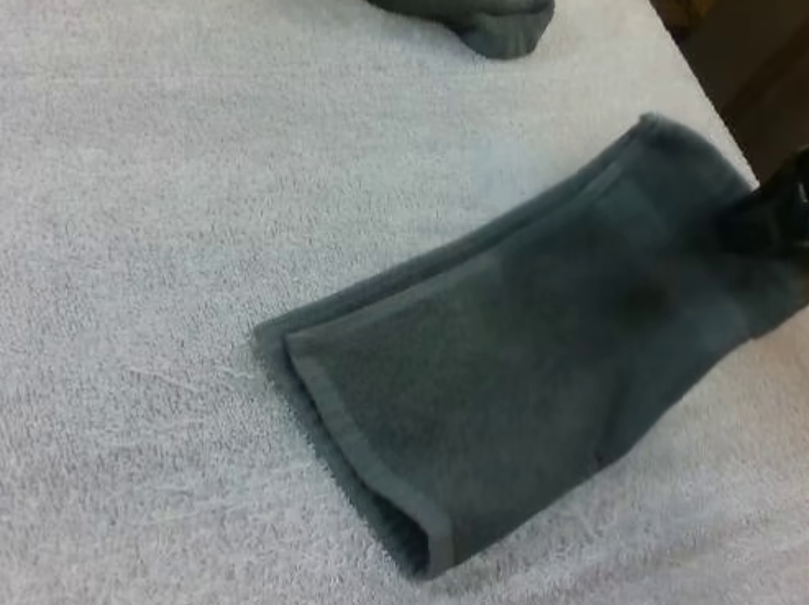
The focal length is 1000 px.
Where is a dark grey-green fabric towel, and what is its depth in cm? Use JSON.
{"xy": [470, 382], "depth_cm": 43.2}
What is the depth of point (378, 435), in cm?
39.3
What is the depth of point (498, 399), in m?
0.44
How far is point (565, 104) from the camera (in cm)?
58.1
